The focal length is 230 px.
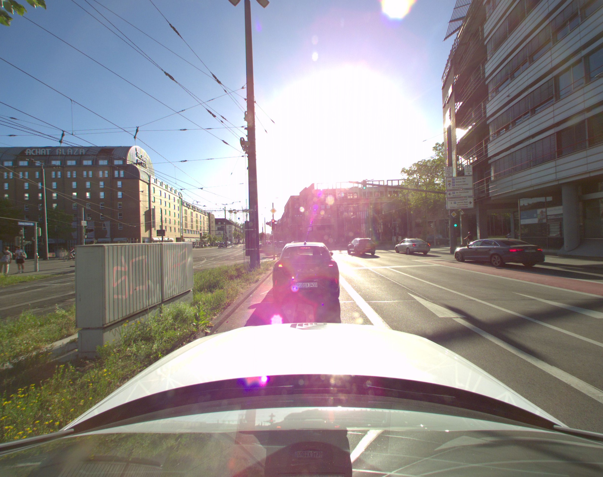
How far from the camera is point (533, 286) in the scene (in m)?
6.70

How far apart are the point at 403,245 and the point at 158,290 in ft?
71.6

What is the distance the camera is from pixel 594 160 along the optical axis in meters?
11.4

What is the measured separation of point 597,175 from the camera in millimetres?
11638

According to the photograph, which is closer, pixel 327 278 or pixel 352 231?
pixel 327 278

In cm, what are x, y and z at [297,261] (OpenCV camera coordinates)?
(-19, 57, 543)

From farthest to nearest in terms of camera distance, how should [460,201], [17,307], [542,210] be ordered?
1. [460,201]
2. [542,210]
3. [17,307]

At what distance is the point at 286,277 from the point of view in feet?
17.6

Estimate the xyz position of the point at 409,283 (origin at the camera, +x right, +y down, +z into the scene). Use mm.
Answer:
(3466, 1524, 7540)

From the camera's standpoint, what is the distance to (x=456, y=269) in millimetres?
10328

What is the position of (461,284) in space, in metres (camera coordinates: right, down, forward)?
(4.96, 1.49, 7.18)

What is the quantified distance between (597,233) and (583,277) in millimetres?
8280

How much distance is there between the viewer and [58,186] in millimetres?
58586

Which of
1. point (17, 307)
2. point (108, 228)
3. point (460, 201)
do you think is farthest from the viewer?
point (108, 228)

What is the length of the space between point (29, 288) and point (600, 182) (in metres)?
28.3

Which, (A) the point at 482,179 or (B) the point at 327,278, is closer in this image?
(B) the point at 327,278

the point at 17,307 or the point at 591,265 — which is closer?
the point at 17,307

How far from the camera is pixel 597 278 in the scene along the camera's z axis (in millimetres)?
7656

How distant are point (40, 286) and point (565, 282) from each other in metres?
20.1

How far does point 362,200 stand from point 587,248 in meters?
63.0

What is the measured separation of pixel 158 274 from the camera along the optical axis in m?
4.00

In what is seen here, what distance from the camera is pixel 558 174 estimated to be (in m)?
13.1

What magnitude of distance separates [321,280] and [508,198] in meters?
21.4
